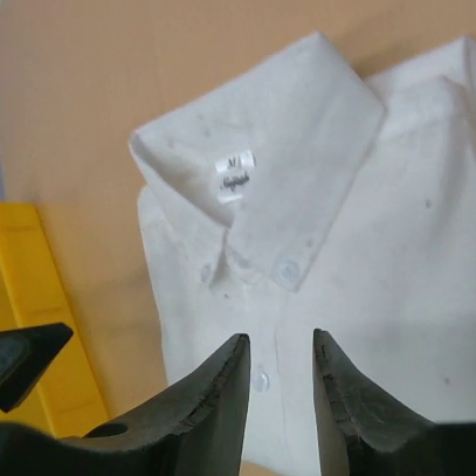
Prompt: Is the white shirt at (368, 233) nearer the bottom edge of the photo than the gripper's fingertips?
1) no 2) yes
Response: 1

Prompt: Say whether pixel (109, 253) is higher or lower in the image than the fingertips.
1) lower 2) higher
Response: 2

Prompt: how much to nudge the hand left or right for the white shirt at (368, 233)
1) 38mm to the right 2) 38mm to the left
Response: 1

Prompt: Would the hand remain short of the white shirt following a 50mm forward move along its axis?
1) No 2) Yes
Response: 2

